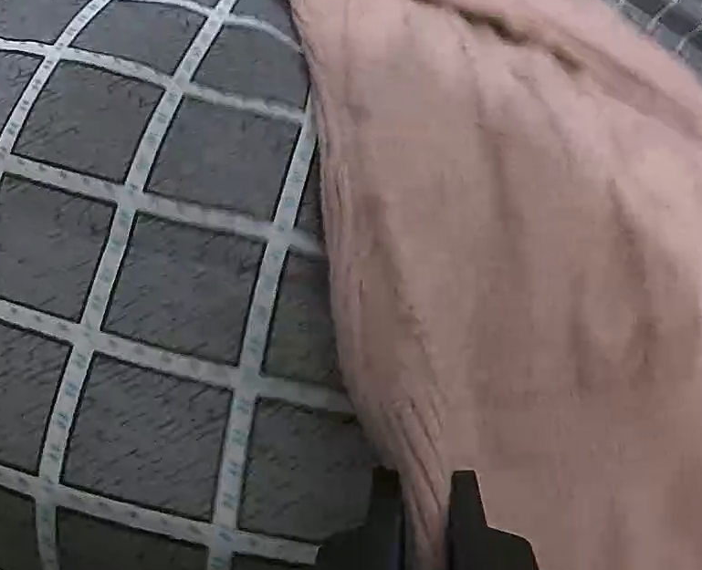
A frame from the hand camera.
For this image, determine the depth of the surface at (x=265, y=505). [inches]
4.9 in
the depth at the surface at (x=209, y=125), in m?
0.153 m
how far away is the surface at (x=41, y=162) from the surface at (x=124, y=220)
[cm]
3.2 cm
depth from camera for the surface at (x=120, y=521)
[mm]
113 mm
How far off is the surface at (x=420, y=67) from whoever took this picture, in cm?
18.8 cm
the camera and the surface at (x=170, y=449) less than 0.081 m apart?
no
